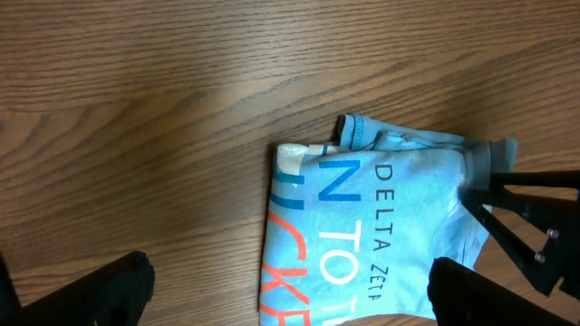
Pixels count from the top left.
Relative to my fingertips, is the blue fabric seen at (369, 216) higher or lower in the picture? Higher
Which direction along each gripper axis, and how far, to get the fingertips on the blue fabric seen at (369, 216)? Right by 2.6 in, down by 3.0 in and forward by 5.2 in
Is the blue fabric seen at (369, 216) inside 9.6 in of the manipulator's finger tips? Yes
